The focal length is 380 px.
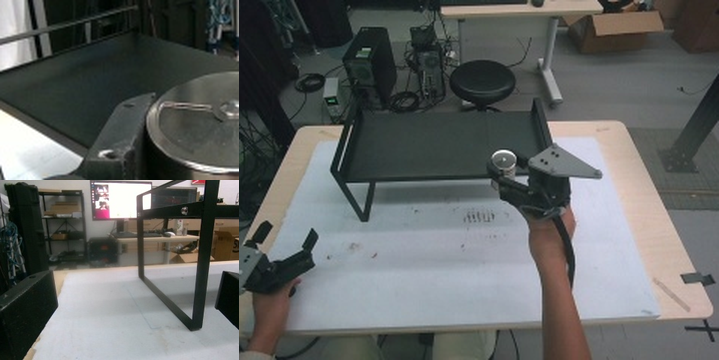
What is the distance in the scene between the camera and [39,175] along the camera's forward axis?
49.0 centimetres

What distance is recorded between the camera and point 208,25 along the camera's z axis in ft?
7.537

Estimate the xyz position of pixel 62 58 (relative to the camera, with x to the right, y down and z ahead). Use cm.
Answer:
(-5.9, -3.3, 42.5)

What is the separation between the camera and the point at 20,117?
33.6 centimetres

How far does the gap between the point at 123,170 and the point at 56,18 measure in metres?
2.110

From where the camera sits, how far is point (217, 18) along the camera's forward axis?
2325mm

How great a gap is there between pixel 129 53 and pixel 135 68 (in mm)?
46

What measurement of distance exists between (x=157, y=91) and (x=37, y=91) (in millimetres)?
106

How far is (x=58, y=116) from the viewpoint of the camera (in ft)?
1.026

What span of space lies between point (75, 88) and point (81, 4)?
1.886 m

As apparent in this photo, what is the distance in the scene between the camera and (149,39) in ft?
1.533

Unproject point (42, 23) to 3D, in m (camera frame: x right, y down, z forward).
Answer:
(-0.379, -0.339, 2.077)

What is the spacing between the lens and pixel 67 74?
38.7 cm

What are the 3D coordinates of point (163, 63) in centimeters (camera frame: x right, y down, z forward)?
(4.6, -2.7, 39.7)

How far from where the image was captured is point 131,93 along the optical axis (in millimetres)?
338

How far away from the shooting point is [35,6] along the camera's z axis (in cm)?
203.3
